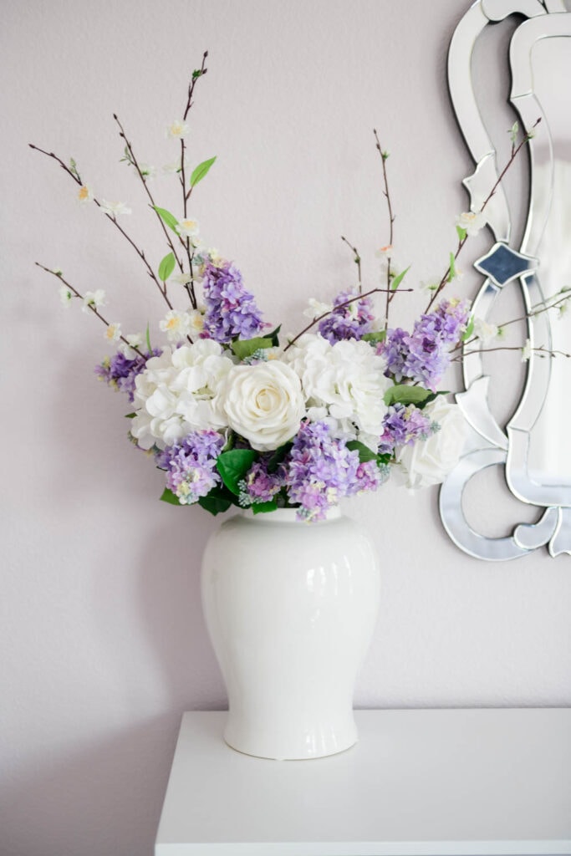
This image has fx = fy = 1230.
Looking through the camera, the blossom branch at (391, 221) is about 1507 millimeters away.
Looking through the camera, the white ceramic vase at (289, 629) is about 1366 millimeters away.
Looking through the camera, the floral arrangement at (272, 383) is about 1290 millimeters away.
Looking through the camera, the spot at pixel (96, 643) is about 1580 millimeters away.
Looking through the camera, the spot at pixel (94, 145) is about 1557 millimeters away.
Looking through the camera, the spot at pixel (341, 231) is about 1579 millimeters away.
